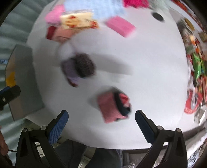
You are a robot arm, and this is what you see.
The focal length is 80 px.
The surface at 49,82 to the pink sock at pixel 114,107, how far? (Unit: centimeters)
The distance of the surface at 49,82 from the pink sock at pixel 114,107 is about 20.1 cm.
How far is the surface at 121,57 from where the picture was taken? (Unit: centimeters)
In camera coordinates, the surface at 121,57 has a depth of 17.4 cm.
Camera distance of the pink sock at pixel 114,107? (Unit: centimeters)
Along the camera's viewing axis, the pink sock at pixel 114,107 is 15.5 cm out.
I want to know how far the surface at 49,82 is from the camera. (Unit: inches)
From the viewpoint of this photo, the surface at 49,82 is 8.2 in away.
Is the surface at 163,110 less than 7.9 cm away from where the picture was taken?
No.
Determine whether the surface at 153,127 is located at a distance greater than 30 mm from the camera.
Yes.
